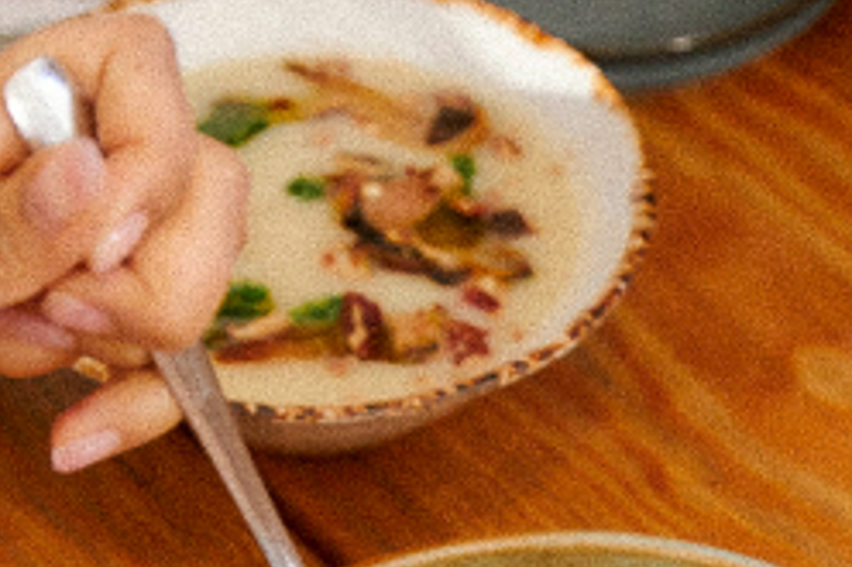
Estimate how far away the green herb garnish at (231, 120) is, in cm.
87.3
